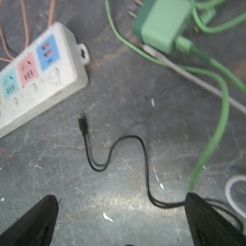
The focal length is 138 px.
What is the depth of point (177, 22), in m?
0.128
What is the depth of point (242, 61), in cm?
13.1
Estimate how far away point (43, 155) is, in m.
0.224
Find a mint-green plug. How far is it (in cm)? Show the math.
Position in the image: (160, 28)
Edge pixels: (140, 9), (183, 29)
Apparent size = √((183 − 140)² + (29 − 9)²) = 47 px
True size ≈ 4.7 cm
Distance from the camera = focal length × true size / apparent size = 138 × 4.7 / 47 = 13.8 cm
